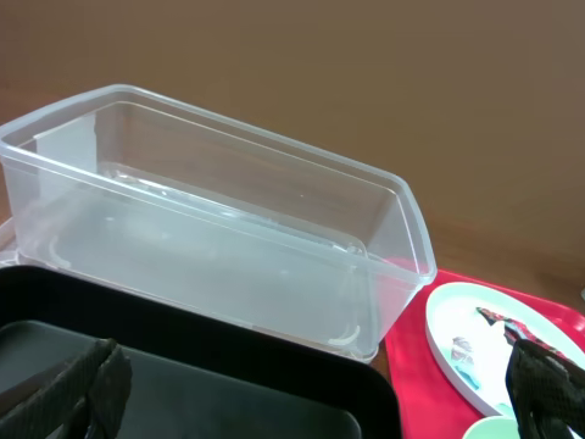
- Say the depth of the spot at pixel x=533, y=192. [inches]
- roughly 23.8 inches
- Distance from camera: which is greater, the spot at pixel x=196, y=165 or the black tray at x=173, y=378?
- the spot at pixel x=196, y=165
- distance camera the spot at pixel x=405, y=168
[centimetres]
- roughly 60.3 centimetres
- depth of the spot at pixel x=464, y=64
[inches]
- roughly 20.5 inches
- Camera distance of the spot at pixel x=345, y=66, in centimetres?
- roughly 53.5 centimetres
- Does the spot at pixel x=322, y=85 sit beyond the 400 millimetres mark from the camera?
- yep
